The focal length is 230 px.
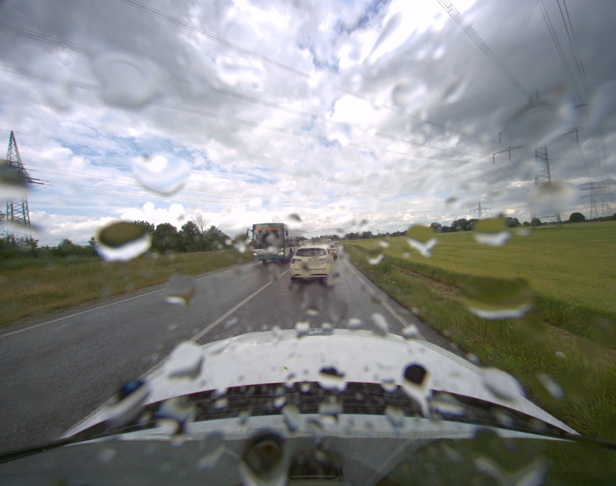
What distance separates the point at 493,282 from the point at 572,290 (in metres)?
1.95

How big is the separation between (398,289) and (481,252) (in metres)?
22.4

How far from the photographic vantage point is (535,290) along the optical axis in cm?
688

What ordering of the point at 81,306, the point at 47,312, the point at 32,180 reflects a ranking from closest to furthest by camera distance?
the point at 47,312
the point at 81,306
the point at 32,180

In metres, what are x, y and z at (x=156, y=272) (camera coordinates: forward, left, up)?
(13.42, 9.06, -1.79)

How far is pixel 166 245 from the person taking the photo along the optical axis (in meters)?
73.1

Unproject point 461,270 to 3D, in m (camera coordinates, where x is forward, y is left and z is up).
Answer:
(11.83, -7.64, -1.49)

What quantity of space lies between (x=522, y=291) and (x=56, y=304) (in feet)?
44.5

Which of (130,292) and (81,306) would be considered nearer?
(81,306)

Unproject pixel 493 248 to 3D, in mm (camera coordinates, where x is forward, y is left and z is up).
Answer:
(26481, -20824, -812)

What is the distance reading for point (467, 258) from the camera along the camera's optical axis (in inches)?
725

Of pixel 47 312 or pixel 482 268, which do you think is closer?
pixel 47 312

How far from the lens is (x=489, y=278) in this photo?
29.3 ft

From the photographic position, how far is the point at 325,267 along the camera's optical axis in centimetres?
836

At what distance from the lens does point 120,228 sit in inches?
2801

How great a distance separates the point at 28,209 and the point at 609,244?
87708 millimetres

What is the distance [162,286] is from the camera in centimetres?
912

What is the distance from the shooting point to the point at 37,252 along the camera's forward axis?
39.5 m

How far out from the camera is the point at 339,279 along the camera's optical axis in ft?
31.1

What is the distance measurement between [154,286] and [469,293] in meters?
12.5

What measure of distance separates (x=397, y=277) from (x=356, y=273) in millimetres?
2119

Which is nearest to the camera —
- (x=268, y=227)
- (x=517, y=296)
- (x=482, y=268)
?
(x=517, y=296)

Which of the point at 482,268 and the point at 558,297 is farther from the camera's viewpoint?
the point at 482,268
